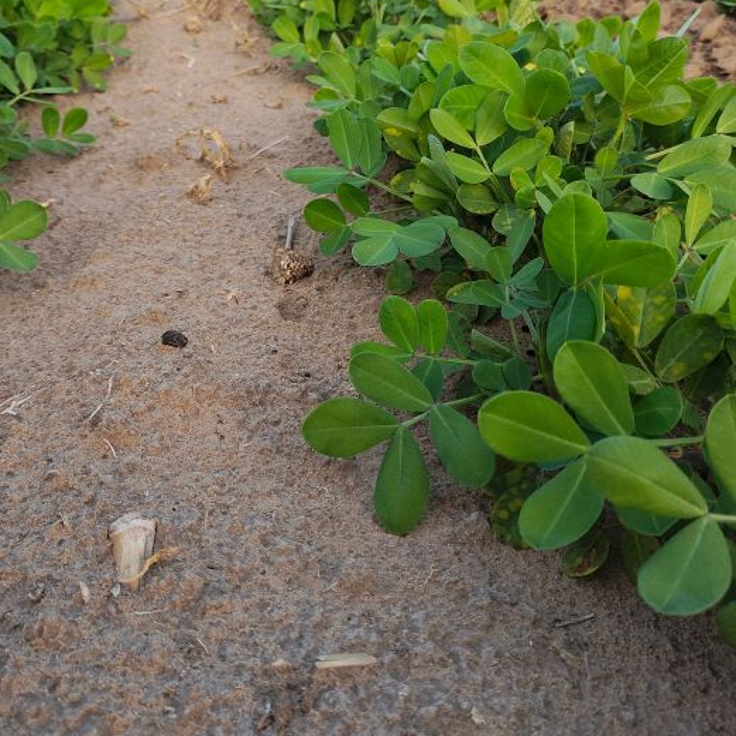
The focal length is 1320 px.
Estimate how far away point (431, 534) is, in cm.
57.1
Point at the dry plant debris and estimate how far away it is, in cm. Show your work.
Position in the image: (136, 548)
Opposite edges: (134, 513), (137, 588)
Size in the image = sqrt((137 - 134)^2 + (588 - 513)^2) = 75 px
Real size: about 3.2 cm
Depth = focal length * real size / size in the image = 1320 * 3.2 / 75 = 56.3 cm
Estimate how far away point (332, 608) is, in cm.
54.2
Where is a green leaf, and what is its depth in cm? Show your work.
Position in the image: (643, 478)
Opposite edges: (592, 451), (705, 512)
Size in the image = sqrt((705 - 592)^2 + (512 - 451)^2) = 128 px
Real size: about 4.4 cm
Depth = focal length * real size / size in the image = 1320 * 4.4 / 128 = 45.4 cm
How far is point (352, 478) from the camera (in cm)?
60.6
